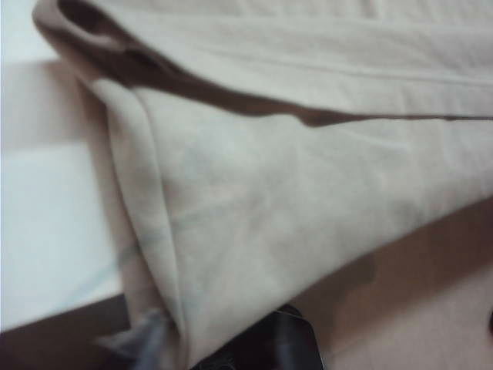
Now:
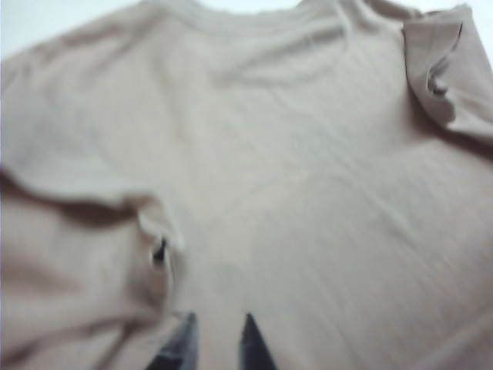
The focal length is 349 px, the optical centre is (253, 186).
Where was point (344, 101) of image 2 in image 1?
out of view
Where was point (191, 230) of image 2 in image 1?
out of view
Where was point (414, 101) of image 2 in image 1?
out of view
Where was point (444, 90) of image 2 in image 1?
out of view
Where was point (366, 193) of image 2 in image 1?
out of view
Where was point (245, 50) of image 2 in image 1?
out of view
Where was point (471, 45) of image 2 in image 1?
out of view
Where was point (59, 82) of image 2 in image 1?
out of view
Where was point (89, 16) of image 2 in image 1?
out of view
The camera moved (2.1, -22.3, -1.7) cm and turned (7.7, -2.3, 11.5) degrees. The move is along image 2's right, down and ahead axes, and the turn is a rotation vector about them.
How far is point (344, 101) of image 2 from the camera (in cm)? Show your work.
Match in image 1: out of view, so can't triangulate
Estimated depth ≈ 31.4 cm
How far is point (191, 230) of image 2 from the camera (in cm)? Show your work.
Match in image 1: out of view, so can't triangulate
Estimated depth ≈ 22.7 cm
